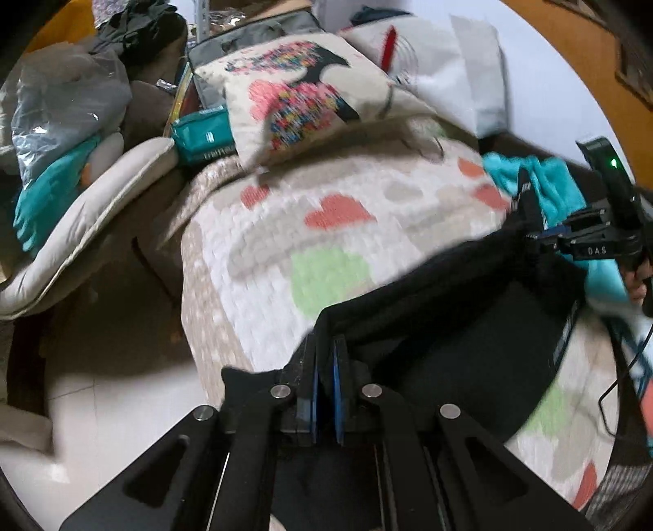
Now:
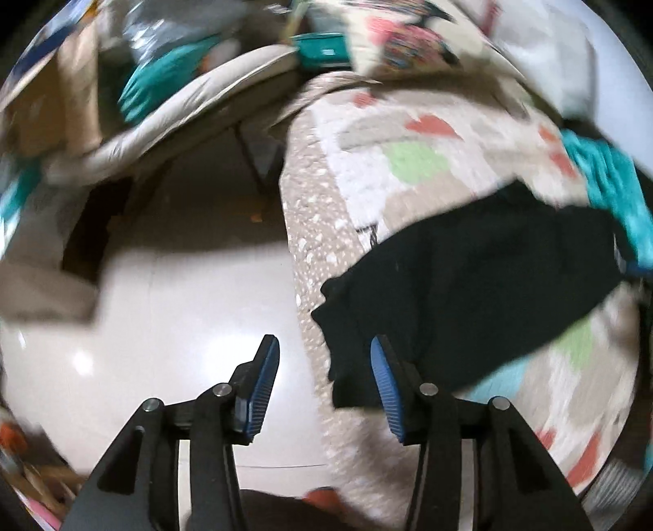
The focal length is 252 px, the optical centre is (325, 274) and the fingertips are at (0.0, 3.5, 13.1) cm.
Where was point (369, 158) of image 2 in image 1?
[267, 288]
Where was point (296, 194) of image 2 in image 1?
[199, 346]
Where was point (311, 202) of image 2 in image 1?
[215, 360]
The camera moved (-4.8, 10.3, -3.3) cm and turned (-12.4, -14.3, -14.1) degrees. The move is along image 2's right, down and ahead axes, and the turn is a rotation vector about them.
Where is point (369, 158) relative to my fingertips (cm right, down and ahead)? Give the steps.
Same point in image 1: (267, 288)
Lens distortion: too large to triangulate
Depth ≈ 30.3 cm
Right of the camera ≈ 5.8 cm
Down from the camera ≈ -15.2 cm
Offset = (right, down, depth) - fingertips = (5.8, -15.2, 30.3) - (0.0, 3.5, 13.1) = (5.8, -18.7, 17.2) cm
Between the fingers? no
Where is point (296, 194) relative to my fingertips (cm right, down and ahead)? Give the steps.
Same point in image 1: (199, 346)
Lens distortion: too large to triangulate
Depth ≈ 33.9 cm
Right of the camera ≈ -4.0 cm
Down from the camera ≈ -11.2 cm
Offset = (right, down, depth) - fingertips = (-4.0, -11.2, 33.9) - (0.0, 3.5, 13.1) = (-4.0, -14.7, 20.8) cm
Between the fingers? no
